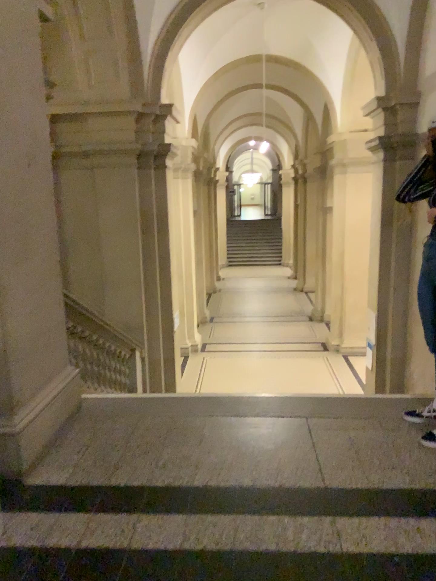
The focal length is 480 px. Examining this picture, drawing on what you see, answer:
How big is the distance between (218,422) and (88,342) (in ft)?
7.31

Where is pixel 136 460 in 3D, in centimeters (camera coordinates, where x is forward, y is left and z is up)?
(241, 41, -89)

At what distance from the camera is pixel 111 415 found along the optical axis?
2887 millimetres

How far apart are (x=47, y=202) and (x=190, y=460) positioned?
1.59m

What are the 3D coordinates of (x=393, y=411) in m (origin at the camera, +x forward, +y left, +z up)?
(2.85, -1.04, -0.75)

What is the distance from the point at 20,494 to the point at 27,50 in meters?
2.13

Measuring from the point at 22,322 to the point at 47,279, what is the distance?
39 cm

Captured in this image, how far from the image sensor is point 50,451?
8.15 ft

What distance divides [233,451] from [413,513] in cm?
88

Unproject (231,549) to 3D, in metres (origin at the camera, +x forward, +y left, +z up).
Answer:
(1.80, -0.05, -1.00)

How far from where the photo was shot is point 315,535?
1839mm

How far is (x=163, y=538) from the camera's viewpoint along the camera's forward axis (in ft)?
6.10

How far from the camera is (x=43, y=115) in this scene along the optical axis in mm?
2670

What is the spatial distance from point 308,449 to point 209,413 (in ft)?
2.23

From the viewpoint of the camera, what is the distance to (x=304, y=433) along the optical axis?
2654 mm

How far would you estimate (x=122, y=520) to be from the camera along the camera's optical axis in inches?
76.9

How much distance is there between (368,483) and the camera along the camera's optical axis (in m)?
2.17

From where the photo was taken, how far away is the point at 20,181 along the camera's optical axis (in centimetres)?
233
